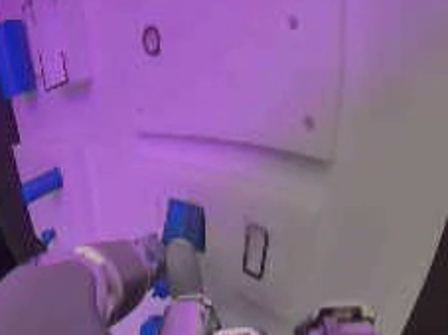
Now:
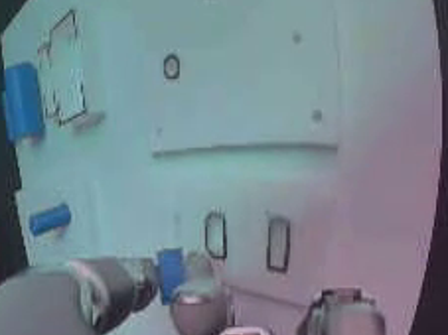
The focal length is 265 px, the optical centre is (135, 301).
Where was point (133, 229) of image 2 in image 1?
[120, 202]
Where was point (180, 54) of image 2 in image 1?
[161, 27]
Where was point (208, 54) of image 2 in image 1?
[190, 30]
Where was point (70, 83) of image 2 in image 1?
[52, 49]
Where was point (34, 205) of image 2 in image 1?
[31, 166]
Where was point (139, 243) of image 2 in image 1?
[128, 221]
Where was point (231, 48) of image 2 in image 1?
[216, 26]
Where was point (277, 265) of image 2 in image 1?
[254, 270]
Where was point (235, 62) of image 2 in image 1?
[220, 43]
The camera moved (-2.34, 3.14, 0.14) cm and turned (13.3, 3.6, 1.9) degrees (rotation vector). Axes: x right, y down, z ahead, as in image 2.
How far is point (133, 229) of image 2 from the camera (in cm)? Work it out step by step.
In image 1: (120, 202)
Lens distortion: too large to triangulate
Depth ≈ 20.0 cm
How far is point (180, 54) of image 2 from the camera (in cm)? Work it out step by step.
In image 1: (161, 27)
Lens distortion: too large to triangulate
Depth ≈ 12.6 cm
